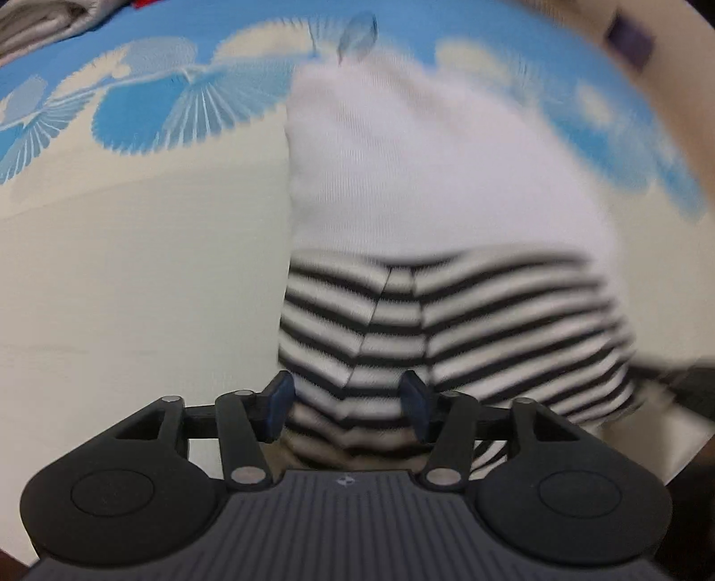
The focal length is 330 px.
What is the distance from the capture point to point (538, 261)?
0.14 metres

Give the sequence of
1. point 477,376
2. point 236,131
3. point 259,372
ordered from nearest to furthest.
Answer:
1. point 477,376
2. point 259,372
3. point 236,131

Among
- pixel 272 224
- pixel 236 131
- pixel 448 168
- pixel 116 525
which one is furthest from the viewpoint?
pixel 236 131

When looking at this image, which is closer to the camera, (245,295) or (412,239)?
(412,239)

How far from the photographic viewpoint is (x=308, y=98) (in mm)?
160

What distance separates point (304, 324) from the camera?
0.14 metres

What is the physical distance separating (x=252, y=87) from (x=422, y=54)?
0.799 feet

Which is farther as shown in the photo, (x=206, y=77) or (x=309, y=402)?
(x=206, y=77)

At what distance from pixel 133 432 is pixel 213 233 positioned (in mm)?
169

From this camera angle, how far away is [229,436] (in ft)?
0.24

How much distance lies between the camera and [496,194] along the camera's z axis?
15.3cm

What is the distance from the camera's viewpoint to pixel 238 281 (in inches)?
8.07

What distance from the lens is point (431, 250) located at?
0.14 metres

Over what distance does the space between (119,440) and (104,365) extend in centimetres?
15.5

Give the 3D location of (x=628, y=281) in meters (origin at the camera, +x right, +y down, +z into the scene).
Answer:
(0.289, -0.017, 0.252)

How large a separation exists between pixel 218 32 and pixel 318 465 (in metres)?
0.54

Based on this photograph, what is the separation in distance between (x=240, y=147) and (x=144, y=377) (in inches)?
7.76

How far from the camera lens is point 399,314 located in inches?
5.33

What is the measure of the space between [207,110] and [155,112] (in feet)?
0.21

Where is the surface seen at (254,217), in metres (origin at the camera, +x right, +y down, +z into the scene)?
(-0.068, -0.057, 0.224)

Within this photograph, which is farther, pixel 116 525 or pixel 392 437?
pixel 392 437

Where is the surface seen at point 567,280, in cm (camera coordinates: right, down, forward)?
(11.2, -0.9, 14.4)

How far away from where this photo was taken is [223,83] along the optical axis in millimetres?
290
